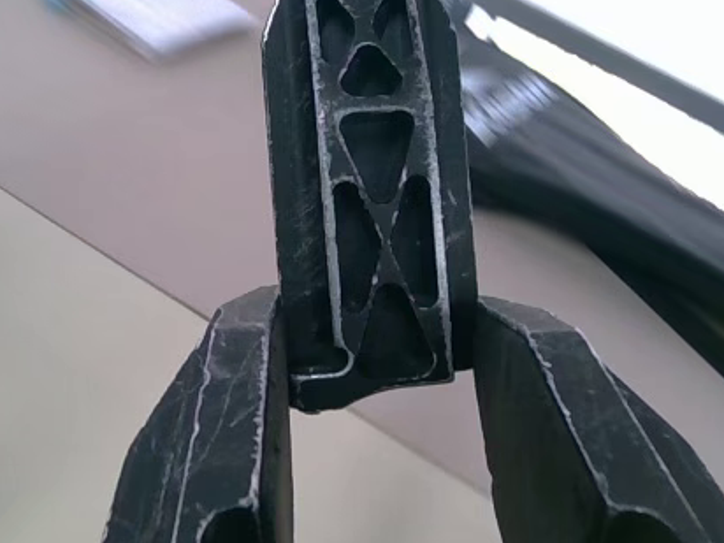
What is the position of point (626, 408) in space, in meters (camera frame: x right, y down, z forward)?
(0.026, 0.014, 0.071)

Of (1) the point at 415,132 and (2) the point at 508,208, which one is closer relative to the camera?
(1) the point at 415,132

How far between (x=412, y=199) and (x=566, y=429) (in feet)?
0.130

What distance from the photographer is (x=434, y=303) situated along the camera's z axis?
0.094m

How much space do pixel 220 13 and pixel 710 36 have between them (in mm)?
468

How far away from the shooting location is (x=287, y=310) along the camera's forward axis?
0.094 meters

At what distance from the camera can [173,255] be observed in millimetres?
345

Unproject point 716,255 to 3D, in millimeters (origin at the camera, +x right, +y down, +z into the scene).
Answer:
(228, -10, 451)

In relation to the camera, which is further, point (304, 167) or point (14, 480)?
point (14, 480)

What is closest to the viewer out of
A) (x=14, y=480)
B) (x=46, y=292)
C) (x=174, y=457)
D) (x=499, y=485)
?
(x=174, y=457)

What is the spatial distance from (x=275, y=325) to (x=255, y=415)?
19 mm

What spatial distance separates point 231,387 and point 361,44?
0.167ft

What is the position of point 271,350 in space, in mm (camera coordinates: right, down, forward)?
(-10, 9, 79)

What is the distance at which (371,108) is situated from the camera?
0.094m

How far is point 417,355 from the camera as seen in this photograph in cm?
9.5

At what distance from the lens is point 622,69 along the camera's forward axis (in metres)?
0.700

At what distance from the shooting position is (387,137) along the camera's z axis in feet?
0.316

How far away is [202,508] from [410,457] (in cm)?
25.5

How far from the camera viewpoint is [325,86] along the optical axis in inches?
3.69

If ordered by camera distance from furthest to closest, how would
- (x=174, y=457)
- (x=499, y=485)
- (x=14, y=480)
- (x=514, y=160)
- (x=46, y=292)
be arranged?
(x=514, y=160) → (x=46, y=292) → (x=14, y=480) → (x=499, y=485) → (x=174, y=457)

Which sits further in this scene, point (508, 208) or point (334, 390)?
point (508, 208)

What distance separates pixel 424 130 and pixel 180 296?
0.252 meters

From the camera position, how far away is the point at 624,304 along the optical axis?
0.447 metres
